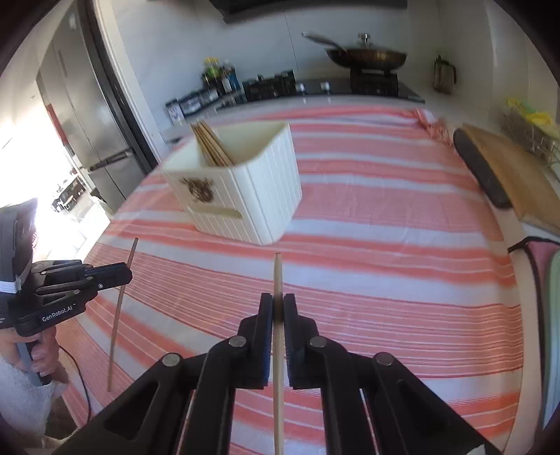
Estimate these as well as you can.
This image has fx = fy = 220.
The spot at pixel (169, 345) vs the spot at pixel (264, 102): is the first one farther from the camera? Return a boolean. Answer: false
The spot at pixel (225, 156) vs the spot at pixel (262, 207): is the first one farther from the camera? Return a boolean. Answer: true
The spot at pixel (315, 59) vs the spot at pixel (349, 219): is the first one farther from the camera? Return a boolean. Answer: true
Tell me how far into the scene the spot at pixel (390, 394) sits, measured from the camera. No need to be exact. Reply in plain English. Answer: Depth: 44 millimeters.
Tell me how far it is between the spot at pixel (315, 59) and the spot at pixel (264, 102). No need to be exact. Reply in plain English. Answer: That's roughly 544 millimeters.
